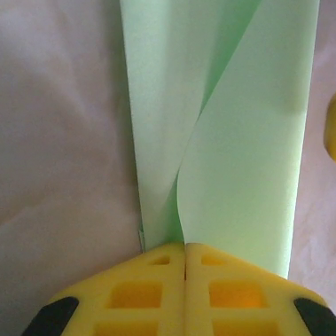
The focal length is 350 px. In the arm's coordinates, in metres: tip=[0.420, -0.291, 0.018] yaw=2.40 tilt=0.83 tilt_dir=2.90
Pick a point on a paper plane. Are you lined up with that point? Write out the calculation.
Paper plane: at (245, 167)
Spot straight below the gripper: (176, 257)
Error right in the image ≈ 0.019 m
Error up in the image ≈ 0.025 m
Image right, in the arm's axes = (cos(yaw), sin(yaw)) = (cos(2.40), sin(2.40)) = (-0.737, 0.675)
Image up, in the arm's axes = (-sin(yaw), cos(yaw)) = (-0.675, -0.737)
Move = error right * image right + error up * image up = 0.019 * (-0.737, 0.675) + 0.025 * (-0.675, -0.737) = (-0.031, -0.006) m
Goal = tip + move = (0.420, -0.291) + (-0.031, -0.006) = (0.389, -0.297) m
Length of the move = sqrt((-0.031)^2 + (-0.006)^2) = 0.032 m
Lined up (within 0.02 m)? 0.032 >= 0.02, so no
